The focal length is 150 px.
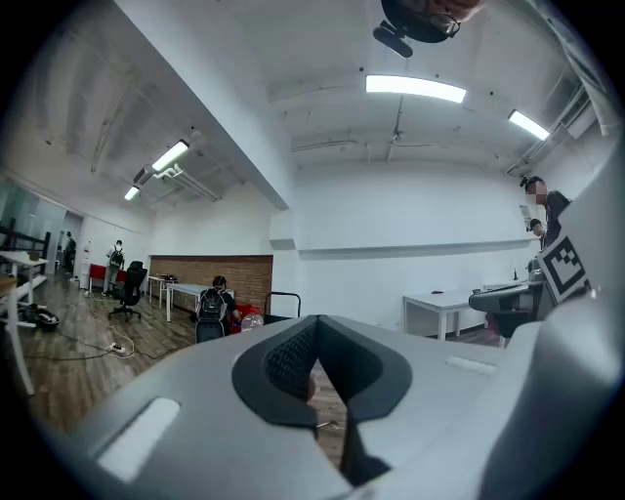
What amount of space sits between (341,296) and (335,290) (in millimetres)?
248

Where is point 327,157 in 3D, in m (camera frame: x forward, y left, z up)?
(4.678, -0.484, 2.966)

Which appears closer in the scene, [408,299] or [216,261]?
[408,299]

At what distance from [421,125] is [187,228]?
10074mm

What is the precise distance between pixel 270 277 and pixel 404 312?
14.508 ft

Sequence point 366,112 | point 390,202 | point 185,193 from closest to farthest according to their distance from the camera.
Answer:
point 366,112 < point 390,202 < point 185,193

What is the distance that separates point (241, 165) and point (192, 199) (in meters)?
6.037

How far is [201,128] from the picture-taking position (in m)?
1.756

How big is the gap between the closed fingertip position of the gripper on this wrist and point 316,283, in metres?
4.541

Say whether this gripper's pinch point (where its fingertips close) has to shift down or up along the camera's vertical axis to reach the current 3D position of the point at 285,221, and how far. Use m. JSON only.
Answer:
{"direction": "up", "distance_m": 0.763}

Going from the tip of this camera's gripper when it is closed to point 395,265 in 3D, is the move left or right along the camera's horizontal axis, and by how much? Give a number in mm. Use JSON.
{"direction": "right", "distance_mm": 2422}

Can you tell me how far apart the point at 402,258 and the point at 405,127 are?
3790mm

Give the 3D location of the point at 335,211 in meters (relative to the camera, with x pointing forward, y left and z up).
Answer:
(4.509, -0.678, 1.006)

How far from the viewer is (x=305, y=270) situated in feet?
15.261

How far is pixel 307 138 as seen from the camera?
3.945 m

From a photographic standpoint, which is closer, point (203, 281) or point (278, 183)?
point (278, 183)

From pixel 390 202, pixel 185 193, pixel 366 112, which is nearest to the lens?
pixel 366 112

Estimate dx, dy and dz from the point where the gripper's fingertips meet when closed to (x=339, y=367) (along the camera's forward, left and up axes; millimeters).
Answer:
(-28, -9, -30)

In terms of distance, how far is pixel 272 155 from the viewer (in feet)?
11.423

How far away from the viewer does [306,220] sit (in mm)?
4672

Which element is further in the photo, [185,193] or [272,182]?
[185,193]

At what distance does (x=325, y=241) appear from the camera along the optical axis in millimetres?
4433

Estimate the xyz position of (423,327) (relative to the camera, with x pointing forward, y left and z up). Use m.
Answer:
(3.274, -3.081, -2.361)

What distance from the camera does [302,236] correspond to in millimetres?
4620

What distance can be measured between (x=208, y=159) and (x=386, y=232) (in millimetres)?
6420

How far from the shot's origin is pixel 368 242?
415.0 centimetres

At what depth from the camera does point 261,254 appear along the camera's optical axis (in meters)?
5.005
